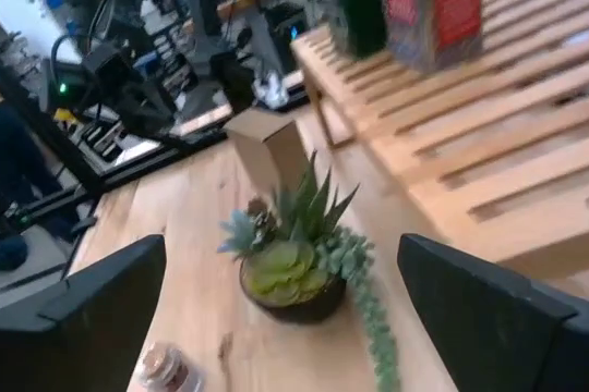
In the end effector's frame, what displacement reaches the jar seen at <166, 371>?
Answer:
Head 8.4 centimetres left, 19.4 centimetres down and 13.6 centimetres forward.
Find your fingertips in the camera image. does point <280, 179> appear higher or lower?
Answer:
In the camera image, point <280, 179> appears higher than the fingertips.
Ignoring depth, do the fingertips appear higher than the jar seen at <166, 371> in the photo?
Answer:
Yes.
